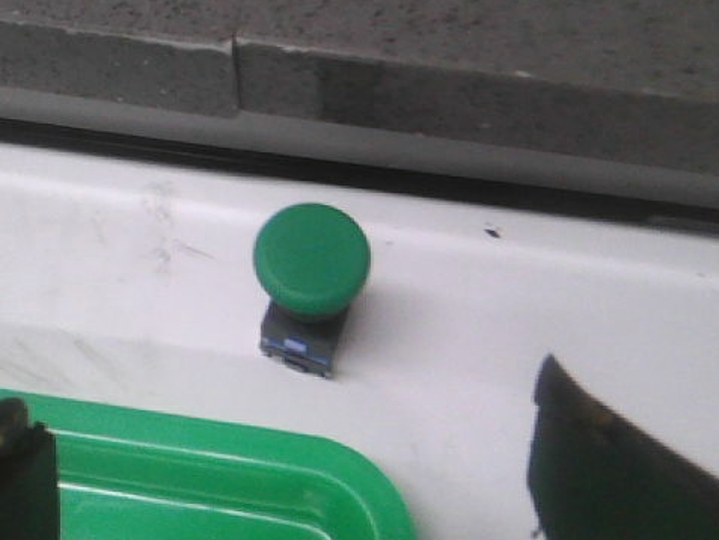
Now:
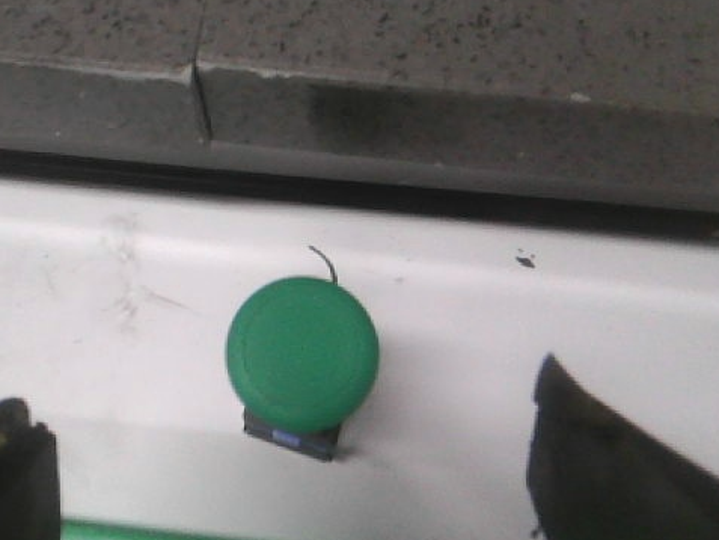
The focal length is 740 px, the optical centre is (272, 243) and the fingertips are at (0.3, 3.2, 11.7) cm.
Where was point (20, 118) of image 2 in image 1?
[92, 83]
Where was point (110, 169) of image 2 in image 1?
[153, 146]
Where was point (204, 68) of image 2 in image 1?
[241, 42]
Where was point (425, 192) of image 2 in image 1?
[414, 176]
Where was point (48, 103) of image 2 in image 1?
[117, 70]
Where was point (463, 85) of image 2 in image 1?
[437, 62]
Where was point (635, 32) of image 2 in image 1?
[565, 31]
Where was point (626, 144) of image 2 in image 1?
[560, 115]
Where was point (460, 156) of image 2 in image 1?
[436, 126]
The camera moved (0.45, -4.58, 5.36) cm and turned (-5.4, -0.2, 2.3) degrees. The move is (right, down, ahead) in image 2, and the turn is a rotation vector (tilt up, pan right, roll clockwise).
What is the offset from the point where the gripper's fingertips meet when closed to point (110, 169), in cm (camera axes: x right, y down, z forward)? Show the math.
Match in image 1: (153, 146)
Lens distortion: small
Without the rotation = (153, 146) rotated by (5.4, 0.2, -2.3) degrees = (148, 79)
Disparity in y = 79 - 169 = -90 px
Pixels from centre = 79 - 243 = -164 px
Depth = (focal length · move down - pixels from centre · move ahead) / disparity = (740 · (-4.58) - (-164) · 5.36) / (-90) = (-3389.2 - (-879.04)) / (-90) = -2510.16 / (-90) = 27.9 cm
Right of the camera = (x - centre x) · depth / focal length = (110 - 272) · 27.9 / 740 = -6.1 cm
Down from the camera = (y - centre y) · depth / focal length = (169 - 243) · 27.9 / 740 = -2.8 cm
From the fingertips = (right, down, depth) - fingertips = (-6.1, -2.8, 27.9) - (0.3, 3.2, 11.7) = (-6.4, -6.0, 16.2) cm
Between the fingers? no
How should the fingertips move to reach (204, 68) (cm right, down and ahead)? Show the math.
Match in image 1: (241, 42)
Lens distortion: small
Without the rotation = (241, 42) rotated by (5.4, 0.2, -2.3) degrees = (233, -34)
Disparity in y = -34 - 68 = -102 px
Pixels from centre = -34 - 243 = -277 px
Depth = (focal length · move down - pixels from centre · move ahead) / disparity = (740 · (-4.58) - (-277) · 5.36) / (-102) = (-3389.2 - (-1484.72)) / (-102) = -1904.48 / (-102) = 18.7 cm
Right of the camera = (x - centre x) · depth / focal length = (204 - 272) · 18.7 / 740 = -1.7 cm
Down from the camera = (y - centre y) · depth / focal length = (68 - 243) · 18.7 / 740 = -4.4 cm
From the fingertips = (right, down, depth) - fingertips = (-1.7, -4.4, 18.7) - (0.3, 3.2, 11.7) = (-2.0, -7.6, 7.0) cm
Between the fingers? no
